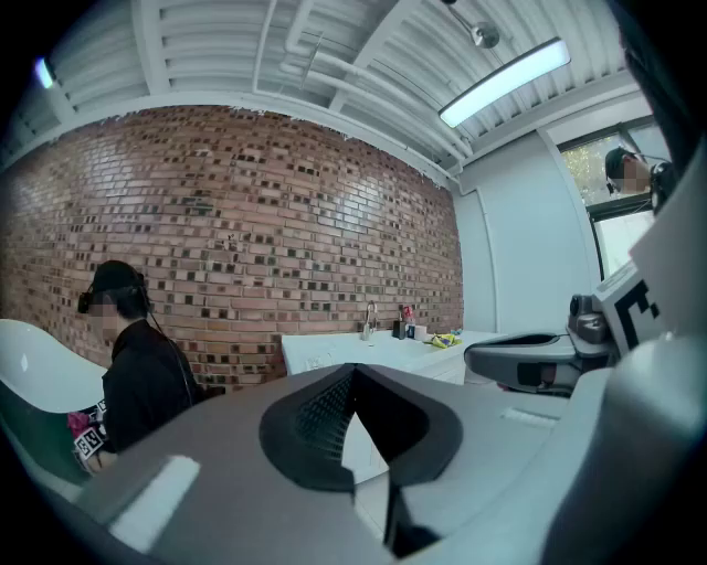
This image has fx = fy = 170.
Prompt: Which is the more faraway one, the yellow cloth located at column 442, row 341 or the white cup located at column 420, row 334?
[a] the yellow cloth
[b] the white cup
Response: [b]

